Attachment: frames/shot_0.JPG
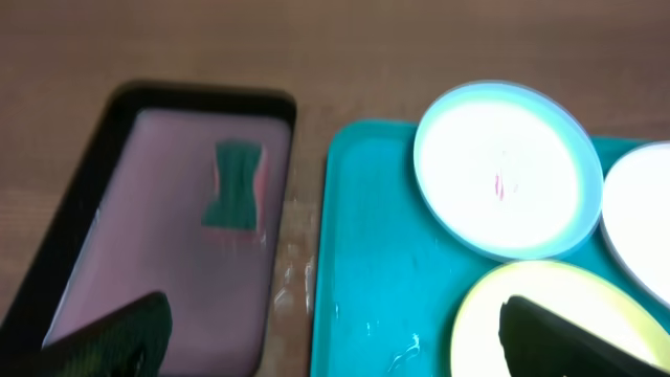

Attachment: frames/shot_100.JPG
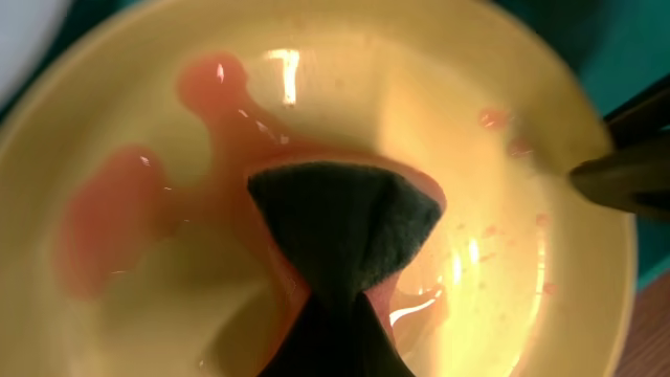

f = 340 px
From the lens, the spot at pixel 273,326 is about 4.2 inches away.
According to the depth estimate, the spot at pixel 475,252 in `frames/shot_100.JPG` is 4.4 inches from the camera.
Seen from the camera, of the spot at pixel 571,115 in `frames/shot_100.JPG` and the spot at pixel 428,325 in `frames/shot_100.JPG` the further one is the spot at pixel 428,325 in `frames/shot_100.JPG`.
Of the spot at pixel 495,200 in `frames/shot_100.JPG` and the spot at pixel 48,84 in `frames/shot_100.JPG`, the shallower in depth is the spot at pixel 48,84 in `frames/shot_100.JPG`.
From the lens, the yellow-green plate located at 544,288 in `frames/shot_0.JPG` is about 11.5 inches away.
